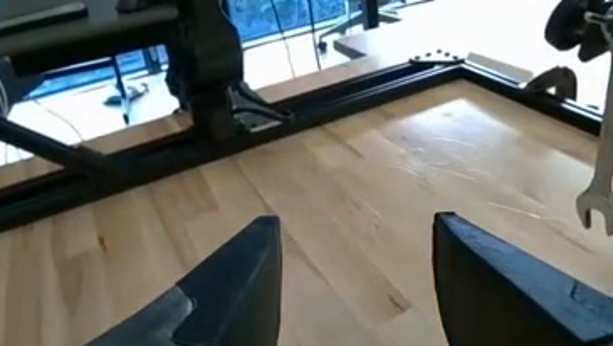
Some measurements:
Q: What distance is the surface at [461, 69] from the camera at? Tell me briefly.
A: Approximately 78.5 cm.
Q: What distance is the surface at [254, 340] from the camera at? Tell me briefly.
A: Approximately 8.0 cm.
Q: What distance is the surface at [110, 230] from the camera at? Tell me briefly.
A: Approximately 58.2 cm.
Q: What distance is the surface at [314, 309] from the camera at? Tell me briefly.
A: Approximately 44.3 cm.
